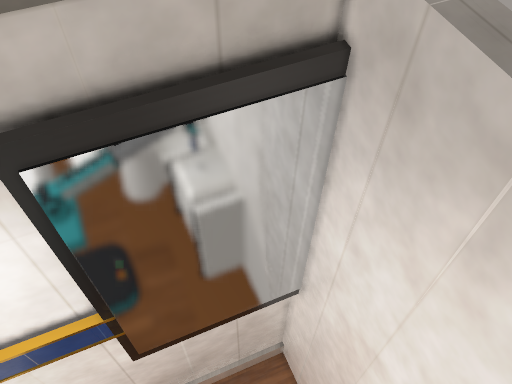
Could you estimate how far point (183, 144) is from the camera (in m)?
1.084

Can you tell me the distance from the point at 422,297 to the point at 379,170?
13.09 inches

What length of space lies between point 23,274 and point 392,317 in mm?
1081

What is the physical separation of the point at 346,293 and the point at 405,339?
0.343 metres

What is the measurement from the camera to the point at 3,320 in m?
1.479

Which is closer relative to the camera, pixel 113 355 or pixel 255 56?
pixel 255 56

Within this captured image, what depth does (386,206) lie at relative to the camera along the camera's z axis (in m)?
1.160

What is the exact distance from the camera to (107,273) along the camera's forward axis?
138.2 centimetres

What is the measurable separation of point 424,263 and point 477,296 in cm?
16.3

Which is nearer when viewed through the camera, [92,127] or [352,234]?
[92,127]

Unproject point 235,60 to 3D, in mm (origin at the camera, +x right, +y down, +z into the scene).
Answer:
(-47, -299, 1045)

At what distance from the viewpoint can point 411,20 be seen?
2.792 ft

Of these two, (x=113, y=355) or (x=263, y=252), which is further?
(x=113, y=355)

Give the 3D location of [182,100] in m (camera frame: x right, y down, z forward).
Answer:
(-0.158, -0.197, 0.989)

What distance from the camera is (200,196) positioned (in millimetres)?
1273

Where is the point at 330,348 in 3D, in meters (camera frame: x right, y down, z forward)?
(0.329, 0.691, 2.028)

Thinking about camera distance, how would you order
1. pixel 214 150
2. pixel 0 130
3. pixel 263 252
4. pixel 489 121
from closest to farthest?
pixel 489 121, pixel 0 130, pixel 214 150, pixel 263 252

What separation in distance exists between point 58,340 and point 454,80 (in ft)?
4.870

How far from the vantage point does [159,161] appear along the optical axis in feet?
3.594

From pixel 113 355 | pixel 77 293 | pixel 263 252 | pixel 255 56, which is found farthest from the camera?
pixel 113 355

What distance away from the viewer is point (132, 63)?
0.941 meters

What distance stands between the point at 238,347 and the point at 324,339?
814 millimetres

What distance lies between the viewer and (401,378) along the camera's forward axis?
1415mm
